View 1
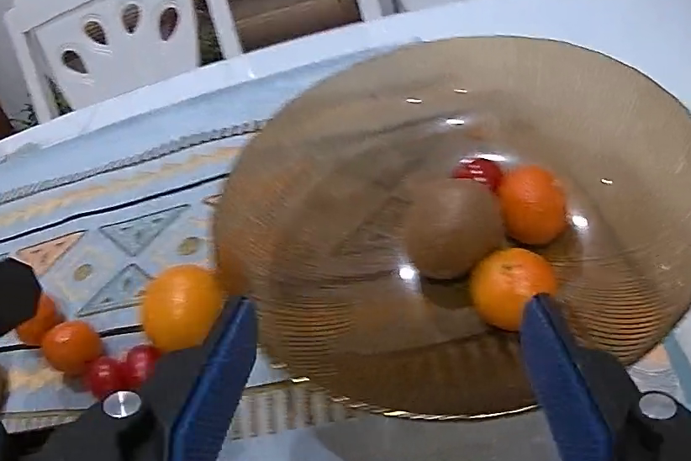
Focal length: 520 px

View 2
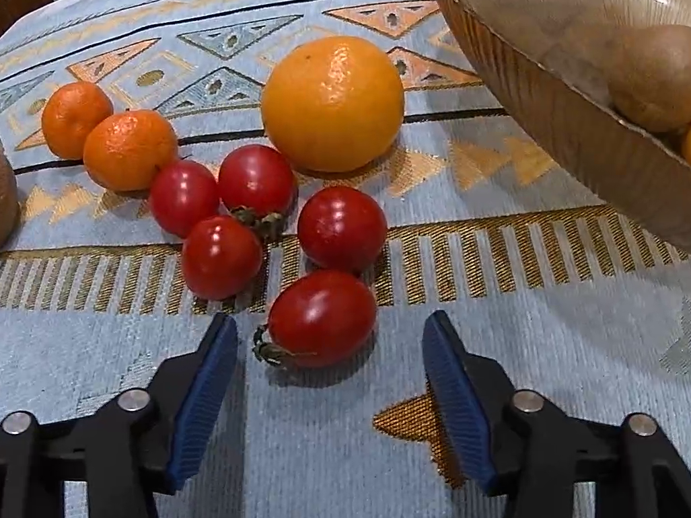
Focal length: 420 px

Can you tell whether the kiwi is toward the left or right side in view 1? right
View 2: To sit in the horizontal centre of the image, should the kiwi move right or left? left
